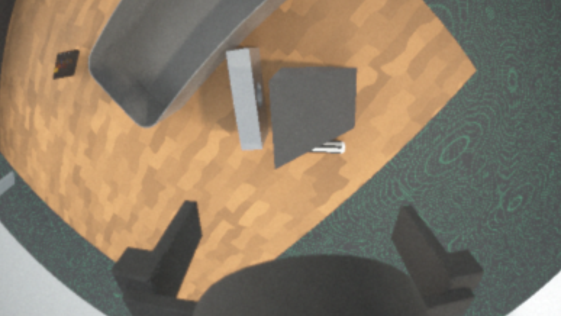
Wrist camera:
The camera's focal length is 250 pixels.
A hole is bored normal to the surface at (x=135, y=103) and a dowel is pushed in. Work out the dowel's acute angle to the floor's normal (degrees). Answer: 90
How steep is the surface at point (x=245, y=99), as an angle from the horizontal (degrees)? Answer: 0
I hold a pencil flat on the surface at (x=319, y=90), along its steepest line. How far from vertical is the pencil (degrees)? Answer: 39
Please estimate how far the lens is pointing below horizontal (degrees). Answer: 64
